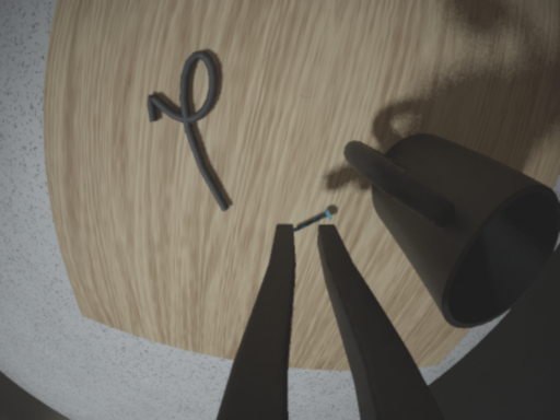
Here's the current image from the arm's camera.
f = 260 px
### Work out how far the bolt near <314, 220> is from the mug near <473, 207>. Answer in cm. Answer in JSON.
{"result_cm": 9.7}

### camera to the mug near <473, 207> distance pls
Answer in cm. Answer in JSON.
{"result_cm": 6.9}

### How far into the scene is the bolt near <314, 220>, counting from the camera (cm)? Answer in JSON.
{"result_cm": 15.6}

